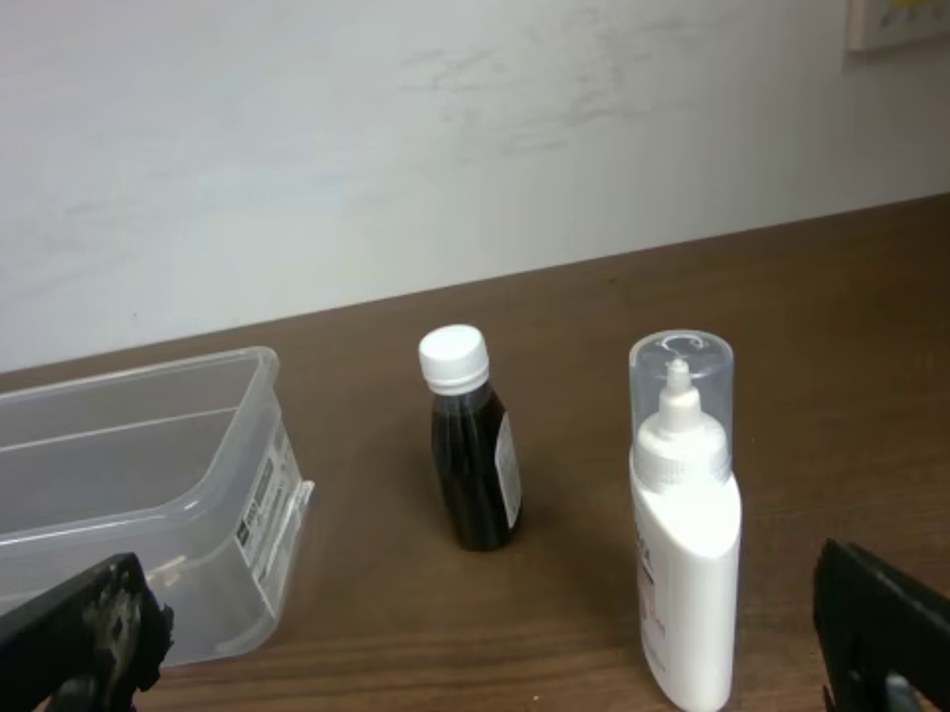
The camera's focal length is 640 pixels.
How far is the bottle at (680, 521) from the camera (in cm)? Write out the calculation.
Physical span ≈ 2.9 cm
Endpoints: (638, 524), (739, 518)
Span in pixels = √((739 - 638)² + (524 - 518)²) = 101 px
Distance from the camera = focal length · physical span / span in pixels = 640 · 2.9 / 101 = 18.4 cm
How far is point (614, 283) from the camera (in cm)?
56.1
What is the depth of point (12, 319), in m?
0.657
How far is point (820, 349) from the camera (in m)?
0.416
